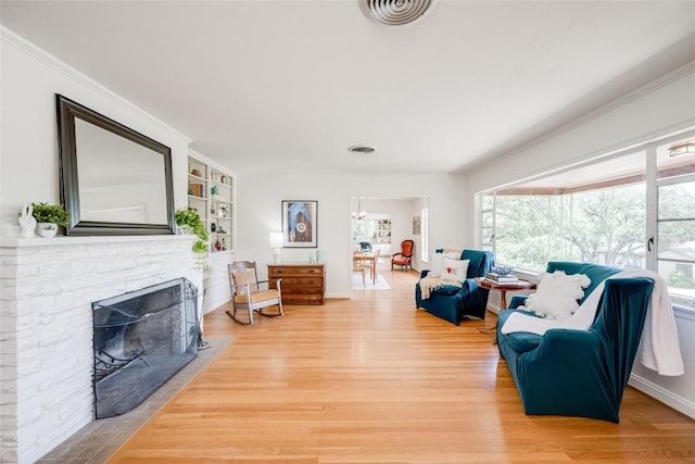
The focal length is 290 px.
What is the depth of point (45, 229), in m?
1.687
